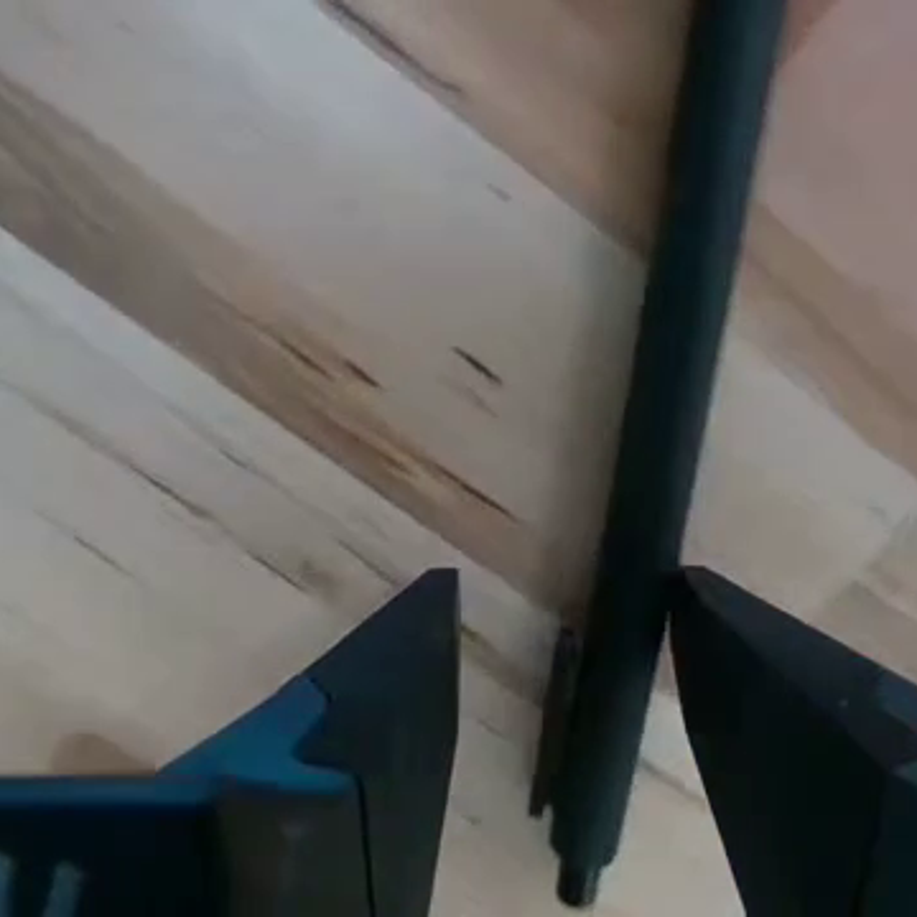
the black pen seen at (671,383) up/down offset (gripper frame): 2.9 cm up
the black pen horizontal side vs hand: Right
